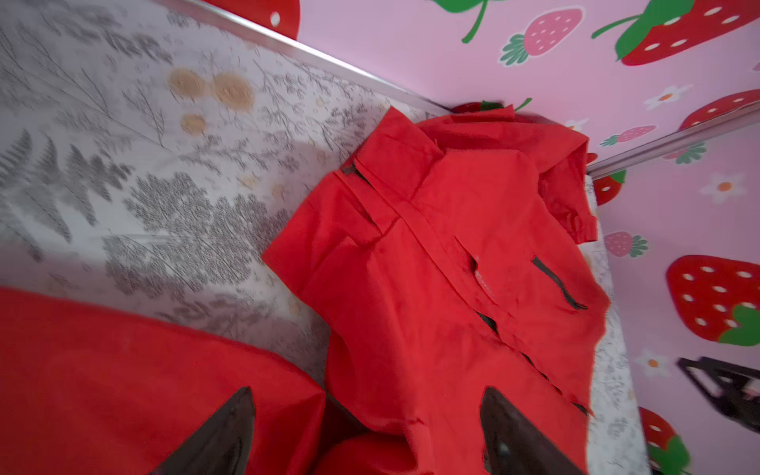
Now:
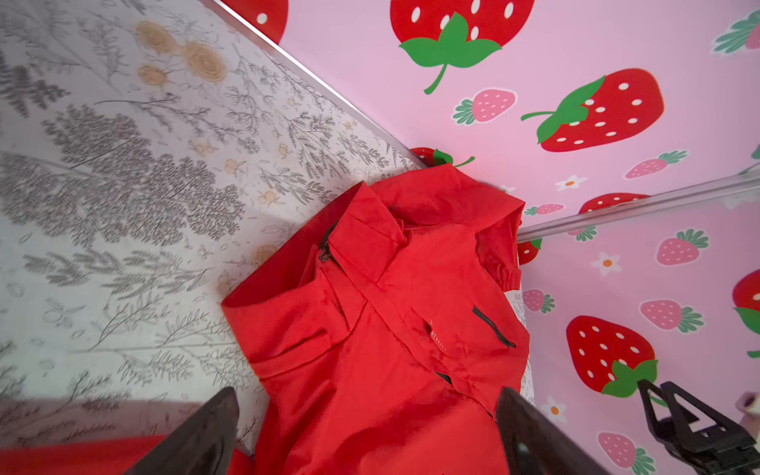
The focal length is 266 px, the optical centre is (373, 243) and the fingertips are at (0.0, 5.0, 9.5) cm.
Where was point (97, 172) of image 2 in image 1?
[173, 233]
